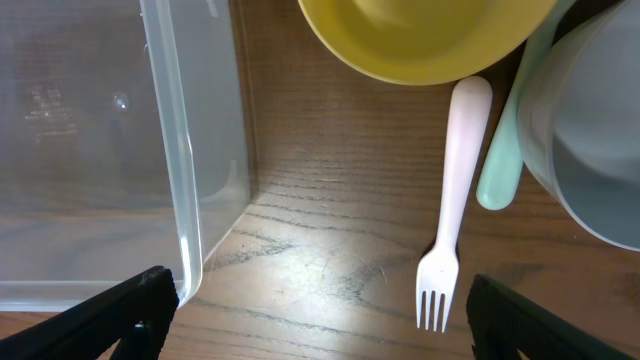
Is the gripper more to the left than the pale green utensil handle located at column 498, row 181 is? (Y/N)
Y
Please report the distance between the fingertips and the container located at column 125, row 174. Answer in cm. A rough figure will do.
20 cm in a straight line.
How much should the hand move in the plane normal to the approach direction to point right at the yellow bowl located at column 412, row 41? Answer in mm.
Go 53 mm right and 66 mm up.
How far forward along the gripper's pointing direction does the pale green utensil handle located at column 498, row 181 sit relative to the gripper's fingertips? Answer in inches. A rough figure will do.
4 in or so.
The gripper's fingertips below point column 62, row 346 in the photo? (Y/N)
N.
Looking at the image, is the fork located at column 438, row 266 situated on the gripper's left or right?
Pretty sure it's right.
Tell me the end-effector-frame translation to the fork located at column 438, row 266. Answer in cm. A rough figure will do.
The hand-frame displacement from the fingertips to the fork located at column 438, row 266 is 8 cm right, 7 cm down and 9 cm forward.
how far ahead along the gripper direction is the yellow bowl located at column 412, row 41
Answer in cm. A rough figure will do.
13 cm forward.
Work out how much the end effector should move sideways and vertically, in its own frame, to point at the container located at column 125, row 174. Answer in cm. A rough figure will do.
The gripper should go 14 cm left and 2 cm down.
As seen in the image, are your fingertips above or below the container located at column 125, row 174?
The fingertips appear below the container located at column 125, row 174 in the image.
